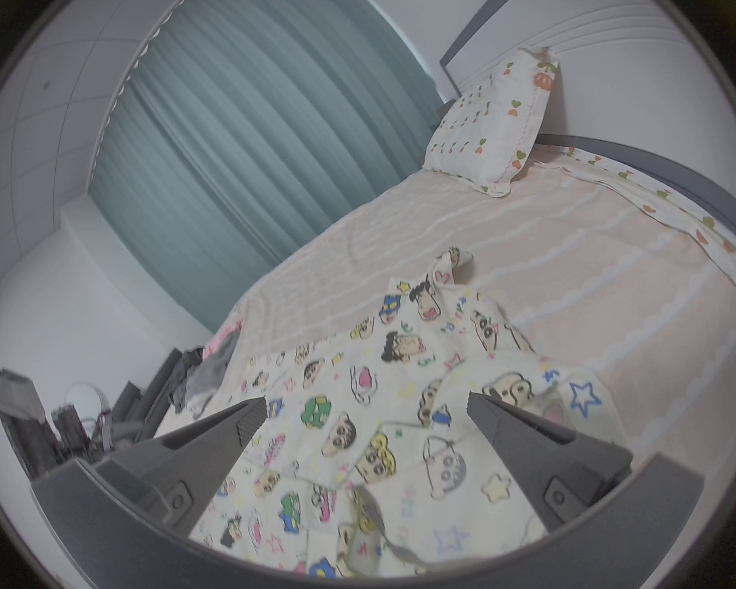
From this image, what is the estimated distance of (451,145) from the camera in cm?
59.8

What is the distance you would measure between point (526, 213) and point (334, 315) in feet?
1.355

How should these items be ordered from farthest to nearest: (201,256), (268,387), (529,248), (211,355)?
(201,256) > (211,355) > (268,387) > (529,248)

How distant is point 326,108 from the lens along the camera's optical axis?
1.059m

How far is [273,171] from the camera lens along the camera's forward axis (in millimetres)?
1291

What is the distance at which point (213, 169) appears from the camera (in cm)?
122.5

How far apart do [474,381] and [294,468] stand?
9.15 inches

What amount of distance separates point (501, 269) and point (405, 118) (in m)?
1.403

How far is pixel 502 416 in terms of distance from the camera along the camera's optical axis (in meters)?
0.062

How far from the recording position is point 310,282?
2.260 feet

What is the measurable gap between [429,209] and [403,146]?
3.369 feet

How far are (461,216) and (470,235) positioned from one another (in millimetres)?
91

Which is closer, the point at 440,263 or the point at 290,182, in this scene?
the point at 440,263

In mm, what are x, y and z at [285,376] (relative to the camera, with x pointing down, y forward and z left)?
(153, 361, 154)

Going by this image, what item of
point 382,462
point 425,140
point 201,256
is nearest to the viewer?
point 382,462

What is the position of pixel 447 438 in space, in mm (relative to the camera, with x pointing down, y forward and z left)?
(119, 148, -67)

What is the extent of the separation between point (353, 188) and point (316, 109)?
59.6cm

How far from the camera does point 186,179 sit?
1232 millimetres

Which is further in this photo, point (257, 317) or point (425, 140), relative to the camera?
point (425, 140)

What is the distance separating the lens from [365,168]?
1.309m

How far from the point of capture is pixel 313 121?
1105mm

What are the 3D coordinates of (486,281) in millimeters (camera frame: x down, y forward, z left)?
(-18, 254, -155)

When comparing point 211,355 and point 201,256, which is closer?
point 211,355
